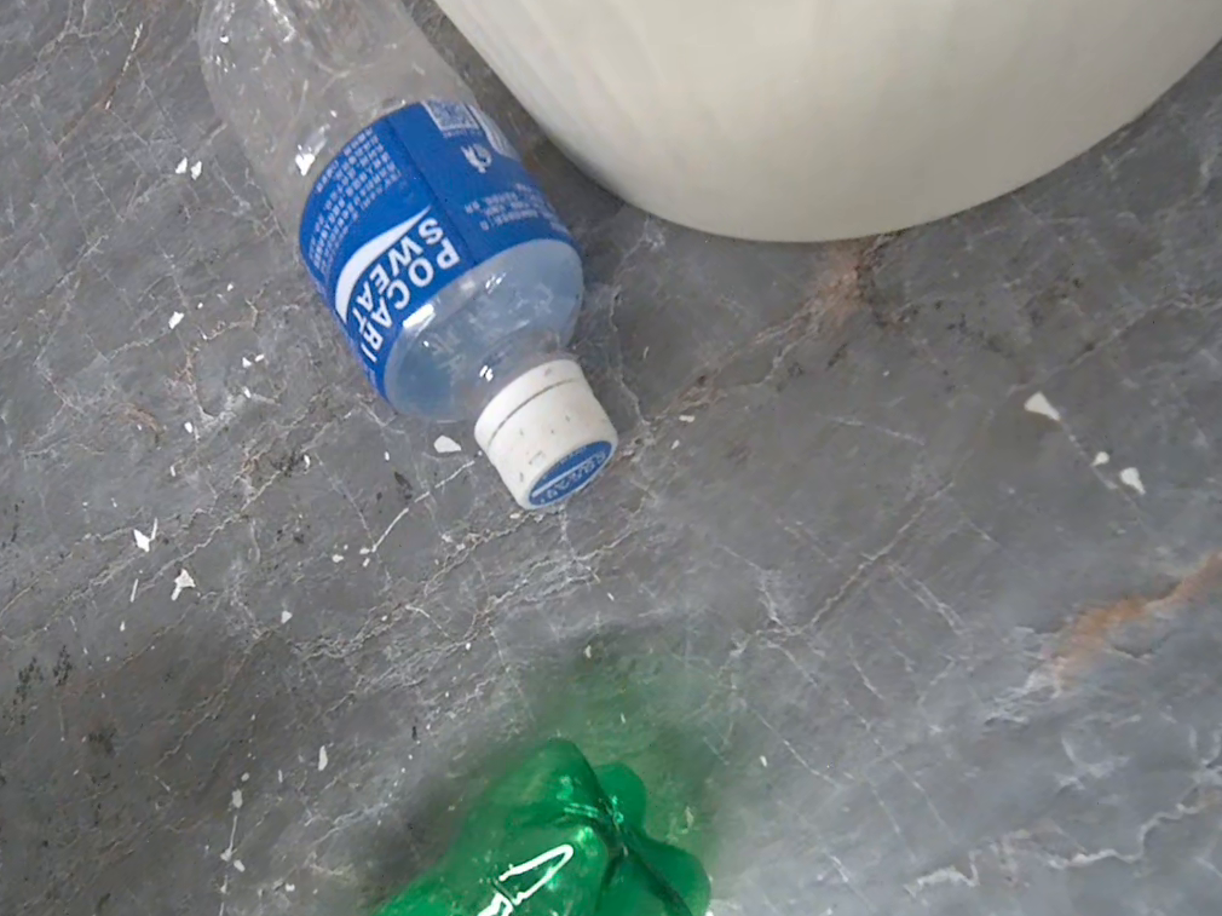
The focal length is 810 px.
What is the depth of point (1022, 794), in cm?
19.1
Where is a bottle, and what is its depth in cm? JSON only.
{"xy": [410, 207], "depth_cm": 18.9}
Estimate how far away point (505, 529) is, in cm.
24.3
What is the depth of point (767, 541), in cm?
21.6
